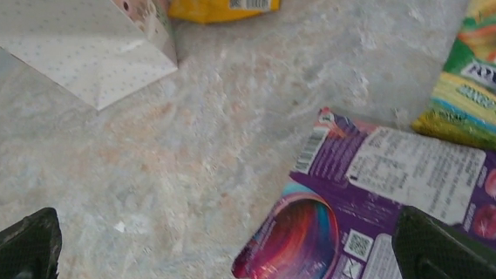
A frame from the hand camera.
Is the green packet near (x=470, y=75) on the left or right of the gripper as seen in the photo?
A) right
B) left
A)

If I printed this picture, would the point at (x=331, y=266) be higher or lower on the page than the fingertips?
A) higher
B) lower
B)

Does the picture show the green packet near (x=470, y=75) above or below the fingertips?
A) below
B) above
B)

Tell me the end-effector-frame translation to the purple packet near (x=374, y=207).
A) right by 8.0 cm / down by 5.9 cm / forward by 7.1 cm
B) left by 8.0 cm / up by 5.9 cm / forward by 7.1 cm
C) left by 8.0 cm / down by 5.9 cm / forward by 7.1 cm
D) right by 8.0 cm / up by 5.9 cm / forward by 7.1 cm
A)

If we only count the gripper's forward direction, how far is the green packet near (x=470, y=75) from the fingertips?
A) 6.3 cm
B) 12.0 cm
B)

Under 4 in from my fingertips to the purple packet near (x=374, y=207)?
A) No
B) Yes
A)

